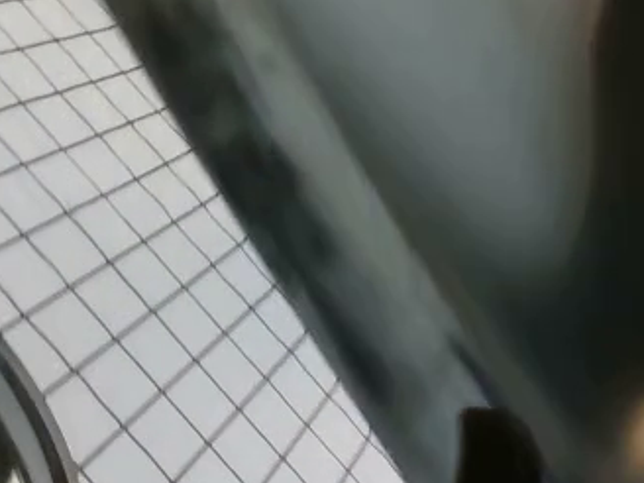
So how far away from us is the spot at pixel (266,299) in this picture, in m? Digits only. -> 0.822
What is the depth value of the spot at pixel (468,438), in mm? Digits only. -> 102
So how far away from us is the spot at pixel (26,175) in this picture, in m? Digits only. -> 0.716
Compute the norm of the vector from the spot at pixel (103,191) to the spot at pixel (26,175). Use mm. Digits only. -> 61
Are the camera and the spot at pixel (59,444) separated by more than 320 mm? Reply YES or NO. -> YES.
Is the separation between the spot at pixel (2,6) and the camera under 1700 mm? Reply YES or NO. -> YES.
